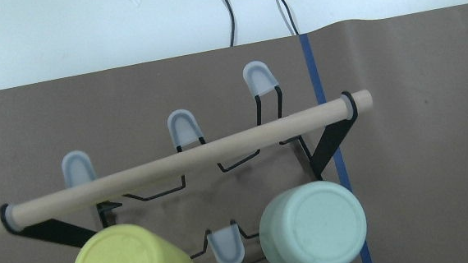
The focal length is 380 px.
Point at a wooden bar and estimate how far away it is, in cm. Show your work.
Pixel: (186, 160)
Edges: (6, 220), (350, 107)
Size in the image = sqrt((350 - 6)^2 + (220 - 107)^2) = 362 px
Physical size ≈ 22.2 cm
Distance from the camera = focal length * physical size / size in the image = 380 * 22.2 / 362 = 23.3 cm
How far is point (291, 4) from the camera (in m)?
0.594
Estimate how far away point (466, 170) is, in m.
0.427
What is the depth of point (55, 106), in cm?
43.7
